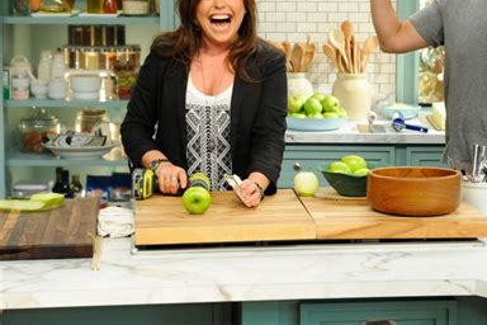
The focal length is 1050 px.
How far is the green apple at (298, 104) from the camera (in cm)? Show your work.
Opposite edges: (288, 99), (306, 99)
Actual span parallel to the image plane: about 8.6 cm
Span in the image = 306 - 288 = 18 px
Distance = focal length * actual span / span in the image = 1050 * 8.6 / 18 = 501.7 cm
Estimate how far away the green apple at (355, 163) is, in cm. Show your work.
Opposite edges: (341, 161), (365, 159)
Actual span parallel to the image plane: about 6.8 cm
Span in the image = sqrt((365 - 341)^2 + (161 - 159)^2) = 24 px
Distance = focal length * actual span / span in the image = 1050 * 6.8 / 24 = 297.5 cm
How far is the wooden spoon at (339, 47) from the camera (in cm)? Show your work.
Opposite edges: (335, 28), (344, 72)
Actual span parallel to the image plane: about 22.2 cm
Span in the image = sqrt((344 - 335)^2 + (72 - 28)^2) = 45 px
Distance = focal length * actual span / span in the image = 1050 * 22.2 / 45 = 518.0 cm
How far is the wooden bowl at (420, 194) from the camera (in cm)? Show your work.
Opposite edges: (367, 190), (460, 193)
Actual span parallel to the image plane: about 24.3 cm
Span in the image = sqrt((460 - 367)^2 + (193 - 190)^2) = 93 px
Distance = focal length * actual span / span in the image = 1050 * 24.3 / 93 = 274.4 cm
